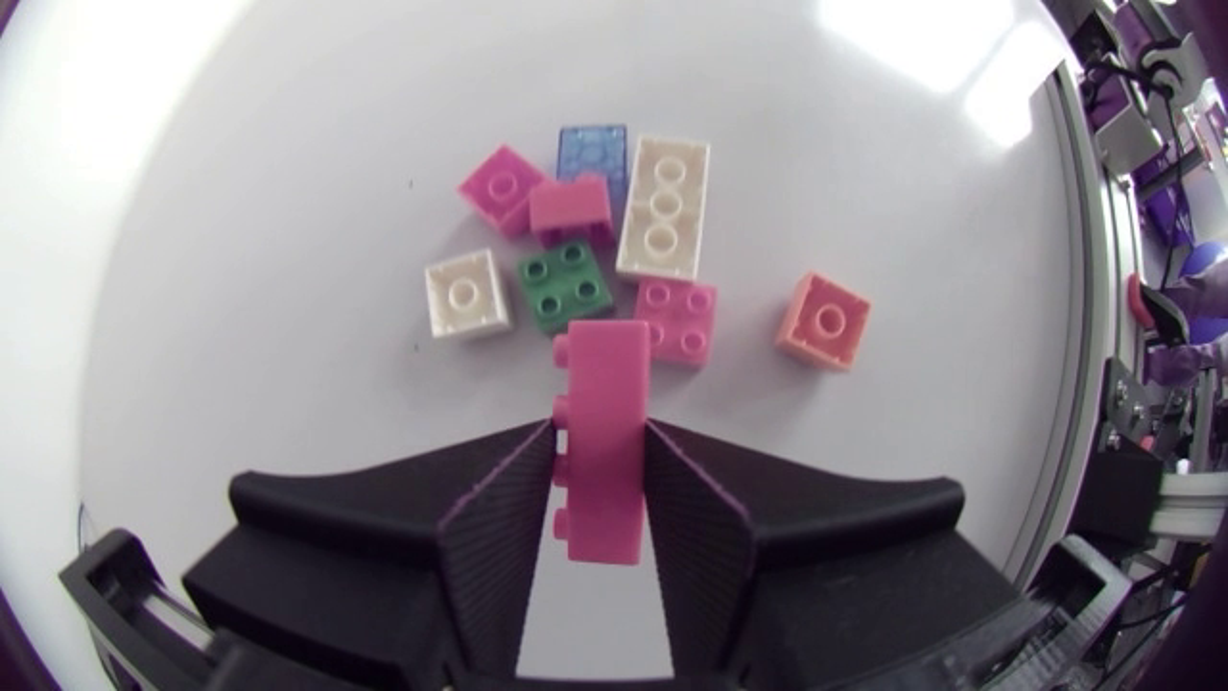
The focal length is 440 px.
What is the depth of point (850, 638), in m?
0.029
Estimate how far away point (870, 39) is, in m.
0.204
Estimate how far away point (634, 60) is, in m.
0.216
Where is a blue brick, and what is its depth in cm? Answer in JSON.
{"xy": [595, 142], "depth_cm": 18.7}
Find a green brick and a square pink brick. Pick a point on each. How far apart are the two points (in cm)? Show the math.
Green brick: at (565, 288), depth: about 17.3 cm
Square pink brick: at (505, 179), depth: about 18.7 cm
Offset in the image plane: about 5.7 cm
Depth offset = 18.7 - 17.3 = 1.4 cm
Total distance = sqrt(offset in the image plane^2 + depth offset^2) = sqrt(5.7^2 + 1.4^2) = 5.9 cm
